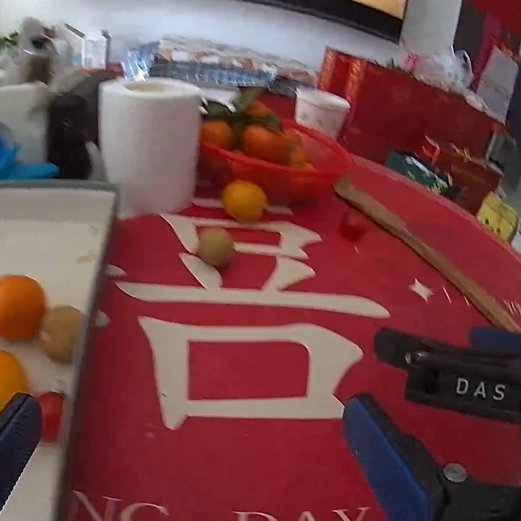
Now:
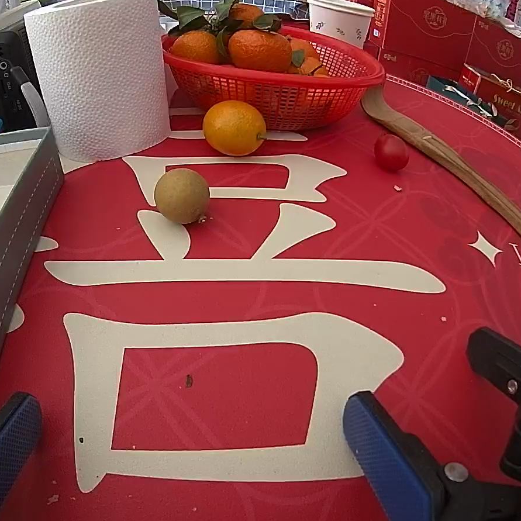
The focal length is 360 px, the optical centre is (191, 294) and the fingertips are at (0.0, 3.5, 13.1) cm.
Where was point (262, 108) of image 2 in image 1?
[265, 187]
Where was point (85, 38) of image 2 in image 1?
[149, 121]
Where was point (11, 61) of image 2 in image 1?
[74, 120]
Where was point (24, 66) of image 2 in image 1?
[86, 127]
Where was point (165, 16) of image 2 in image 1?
[200, 107]
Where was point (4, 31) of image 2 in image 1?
[73, 94]
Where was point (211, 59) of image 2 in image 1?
[229, 146]
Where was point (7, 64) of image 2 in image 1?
[72, 122]
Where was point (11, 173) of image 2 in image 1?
[82, 214]
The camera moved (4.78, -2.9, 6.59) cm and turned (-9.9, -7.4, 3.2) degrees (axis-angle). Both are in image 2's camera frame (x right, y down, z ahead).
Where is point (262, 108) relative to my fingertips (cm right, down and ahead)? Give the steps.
Same point in image 1: (265, 187)
Lens distortion: too large to triangulate
Depth by eye ~ 19.3 cm
Right of the camera ~ 4.3 cm
Down from the camera ~ -11.2 cm
From the fingertips = (right, down, depth) - fingertips = (4.3, -11.2, 19.3) - (0.0, 3.5, 13.1) = (4.3, -14.7, 6.2) cm
Is that point where the fingertips would close? no
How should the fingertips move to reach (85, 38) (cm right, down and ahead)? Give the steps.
Same point in image 1: (149, 121)
Lens distortion: too large to triangulate
Depth by eye ~ 14.3 cm
Right of the camera ~ -5.4 cm
Down from the camera ~ -13.0 cm
From the fingertips = (right, down, depth) - fingertips = (-5.4, -13.0, 14.3) - (0.0, 3.5, 13.1) = (-5.4, -16.5, 1.2) cm
Is that point where the fingertips would close? no
